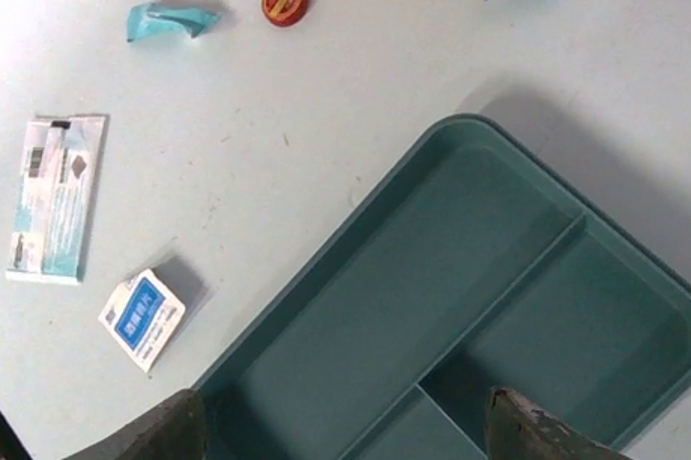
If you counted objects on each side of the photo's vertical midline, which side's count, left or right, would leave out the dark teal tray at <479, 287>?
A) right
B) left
B) left
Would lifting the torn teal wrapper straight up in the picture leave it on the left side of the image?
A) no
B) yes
B) yes
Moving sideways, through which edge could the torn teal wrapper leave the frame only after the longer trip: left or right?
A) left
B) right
B) right
